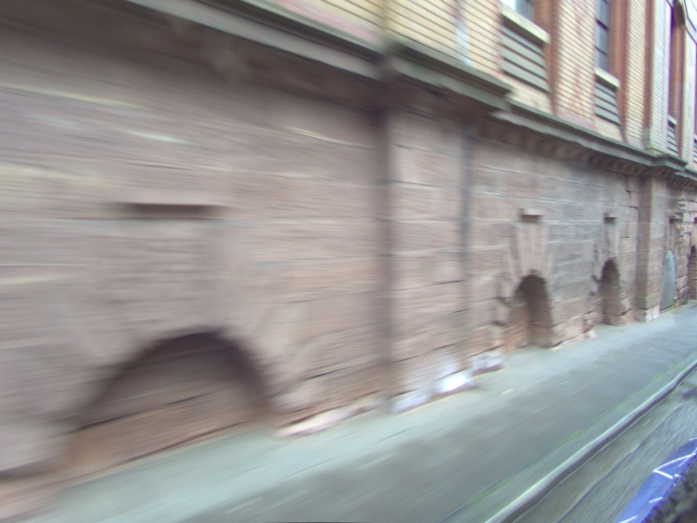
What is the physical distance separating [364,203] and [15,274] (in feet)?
8.14

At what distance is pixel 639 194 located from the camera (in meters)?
9.21

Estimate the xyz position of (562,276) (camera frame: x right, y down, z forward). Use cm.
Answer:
(317, 22, 667)

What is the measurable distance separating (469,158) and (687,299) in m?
12.1

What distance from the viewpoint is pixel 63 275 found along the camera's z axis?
6.90 ft

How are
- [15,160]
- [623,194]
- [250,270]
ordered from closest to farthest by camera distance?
[15,160] < [250,270] < [623,194]

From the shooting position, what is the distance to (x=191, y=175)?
8.54 ft

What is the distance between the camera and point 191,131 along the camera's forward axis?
256 centimetres

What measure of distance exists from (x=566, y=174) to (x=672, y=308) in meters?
7.37

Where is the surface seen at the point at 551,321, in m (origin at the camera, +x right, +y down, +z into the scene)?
(2.95, 0.85, 6.54)

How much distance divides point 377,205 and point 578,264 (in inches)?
187

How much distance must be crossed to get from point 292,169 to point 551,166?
4.58 metres

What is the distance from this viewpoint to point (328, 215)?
3370mm

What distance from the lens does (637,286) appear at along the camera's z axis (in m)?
9.45

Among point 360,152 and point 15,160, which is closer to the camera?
point 15,160

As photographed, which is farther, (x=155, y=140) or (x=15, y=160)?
(x=155, y=140)

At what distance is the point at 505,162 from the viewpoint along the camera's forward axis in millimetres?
5311

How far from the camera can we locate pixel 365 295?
12.1ft

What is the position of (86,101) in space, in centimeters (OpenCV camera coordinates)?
(-137, -80, 217)

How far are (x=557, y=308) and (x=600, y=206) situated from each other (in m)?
2.34

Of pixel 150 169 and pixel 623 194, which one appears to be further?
pixel 623 194

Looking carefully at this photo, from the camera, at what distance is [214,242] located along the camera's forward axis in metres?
2.67

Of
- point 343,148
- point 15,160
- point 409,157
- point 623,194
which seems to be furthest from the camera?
point 623,194
